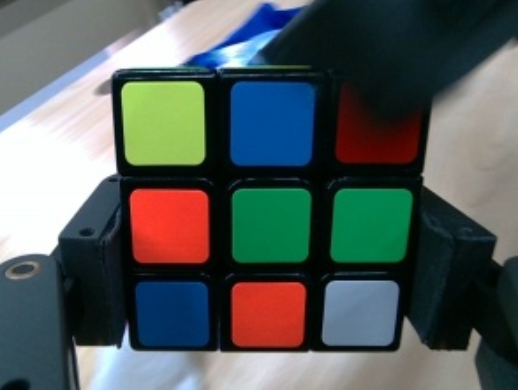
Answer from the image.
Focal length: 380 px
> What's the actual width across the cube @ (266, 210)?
Measured across, the cube @ (266, 210) comes to 1.6 cm.
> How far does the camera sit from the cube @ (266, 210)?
Measured from the camera, the cube @ (266, 210) is 8.1 cm away.
